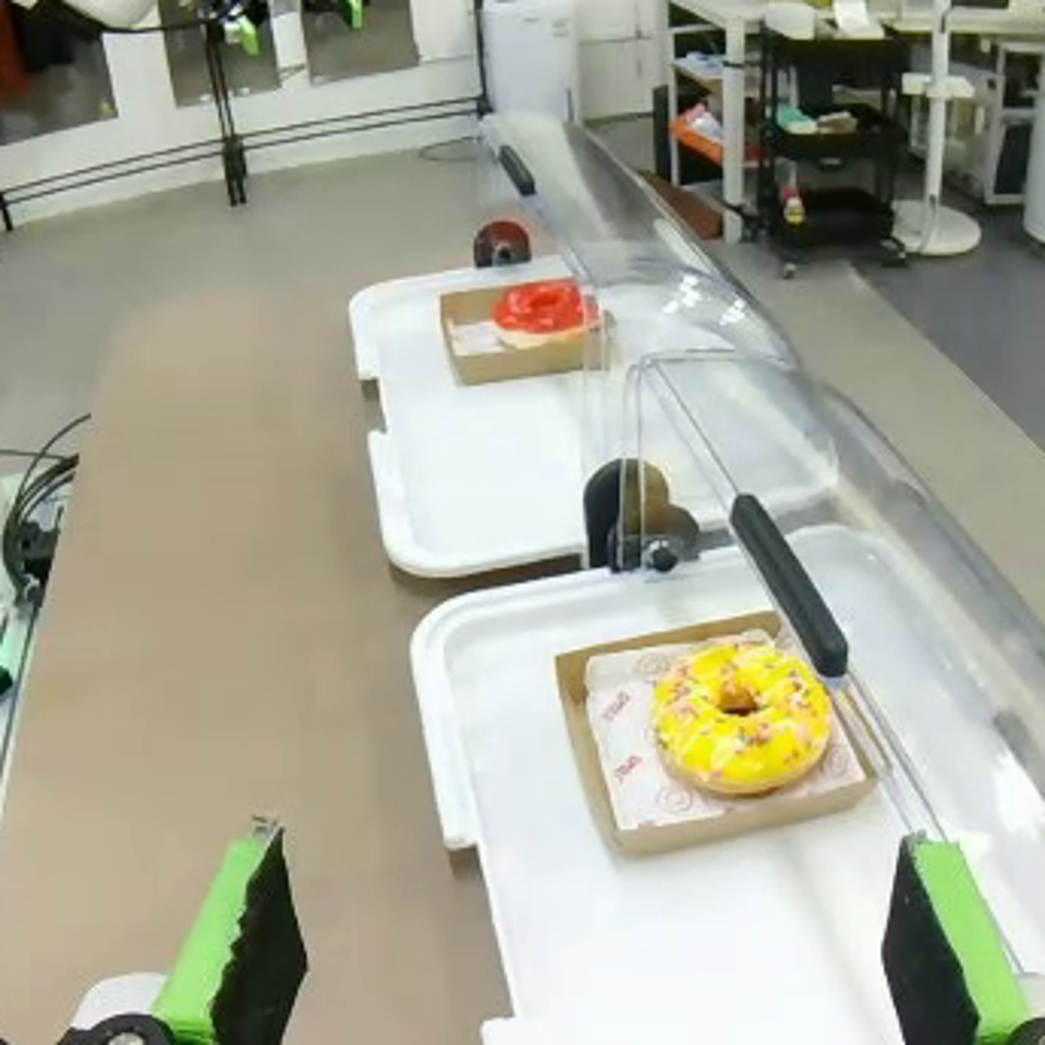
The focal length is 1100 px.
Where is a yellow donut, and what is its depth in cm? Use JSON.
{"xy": [739, 715], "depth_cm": 56.4}
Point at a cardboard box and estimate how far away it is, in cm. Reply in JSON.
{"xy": [794, 806], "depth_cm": 52.8}
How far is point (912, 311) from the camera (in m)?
2.831
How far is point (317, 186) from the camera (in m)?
3.816
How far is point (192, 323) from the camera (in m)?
1.060
